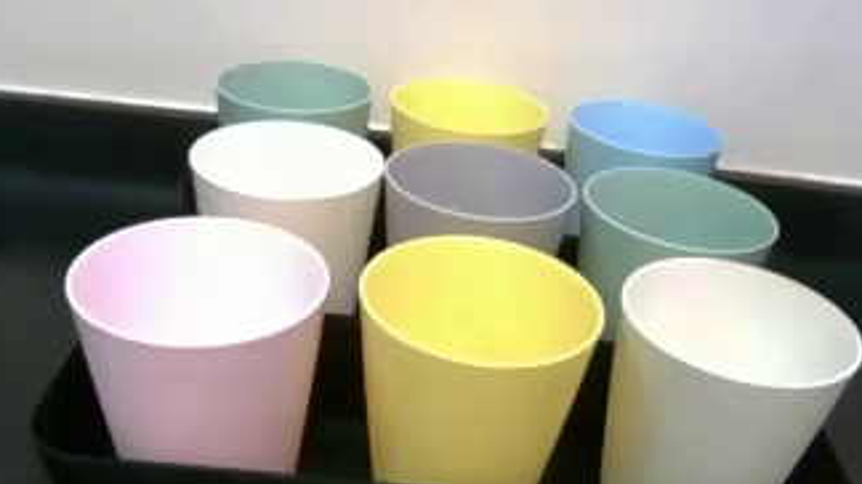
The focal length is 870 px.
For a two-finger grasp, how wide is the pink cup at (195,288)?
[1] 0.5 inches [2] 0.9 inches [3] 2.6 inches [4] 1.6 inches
[3]
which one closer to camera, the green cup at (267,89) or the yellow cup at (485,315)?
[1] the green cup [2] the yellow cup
[2]
